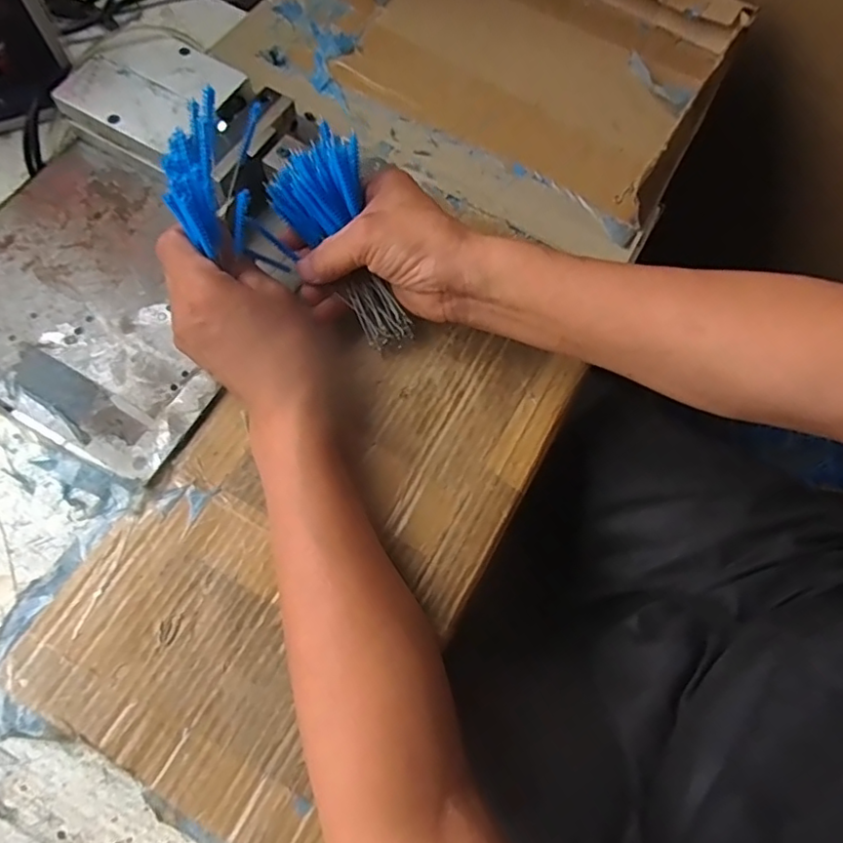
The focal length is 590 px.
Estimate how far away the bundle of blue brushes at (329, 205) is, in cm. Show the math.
Edge pixels: (318, 125), (384, 346)
Physical span ≈ 15.5 cm
Span in the image = √((384 − 318)² + (346 − 125)²) = 231 px
Depth = focal length × physical span / span in the image = 590 × 15.5 / 231 = 39.6 cm
